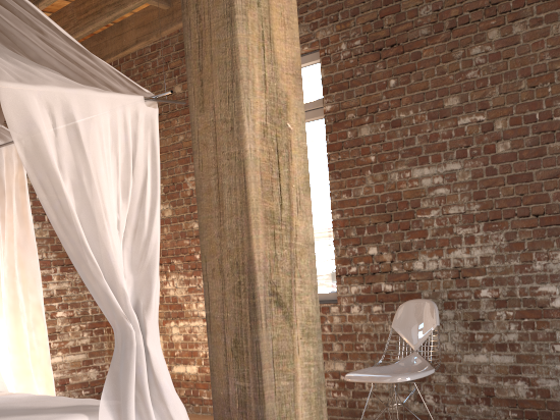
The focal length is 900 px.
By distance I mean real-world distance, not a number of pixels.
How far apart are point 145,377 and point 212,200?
5.88ft

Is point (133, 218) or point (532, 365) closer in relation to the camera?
point (133, 218)

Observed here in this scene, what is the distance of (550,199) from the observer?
5.05 meters

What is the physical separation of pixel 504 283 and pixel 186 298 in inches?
124

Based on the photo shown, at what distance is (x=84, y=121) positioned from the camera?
4.52 metres

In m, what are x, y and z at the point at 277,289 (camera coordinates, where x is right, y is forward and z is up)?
(-0.01, 2.99, -0.26)

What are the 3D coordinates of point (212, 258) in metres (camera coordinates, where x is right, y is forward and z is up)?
(-0.23, 3.10, -0.17)

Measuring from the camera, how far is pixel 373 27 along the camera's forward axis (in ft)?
19.8

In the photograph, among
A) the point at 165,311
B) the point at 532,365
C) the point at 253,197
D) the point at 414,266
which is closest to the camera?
the point at 253,197

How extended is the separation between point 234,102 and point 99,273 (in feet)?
5.88

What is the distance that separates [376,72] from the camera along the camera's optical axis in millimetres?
6025

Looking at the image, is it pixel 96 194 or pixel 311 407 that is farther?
pixel 96 194

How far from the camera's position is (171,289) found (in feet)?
25.4

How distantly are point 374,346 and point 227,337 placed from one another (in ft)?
10.3

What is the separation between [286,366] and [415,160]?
9.96ft

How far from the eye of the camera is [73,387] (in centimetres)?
822

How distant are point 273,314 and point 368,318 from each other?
3.20 meters

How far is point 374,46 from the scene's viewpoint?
6038mm

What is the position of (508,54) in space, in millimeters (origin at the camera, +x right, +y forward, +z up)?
(1332, 5267, 905)

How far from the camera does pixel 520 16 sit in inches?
205

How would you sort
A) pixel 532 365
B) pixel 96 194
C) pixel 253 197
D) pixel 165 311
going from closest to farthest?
pixel 253 197, pixel 96 194, pixel 532 365, pixel 165 311

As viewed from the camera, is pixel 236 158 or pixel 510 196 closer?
pixel 236 158

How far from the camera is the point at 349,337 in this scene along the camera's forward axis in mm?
6206
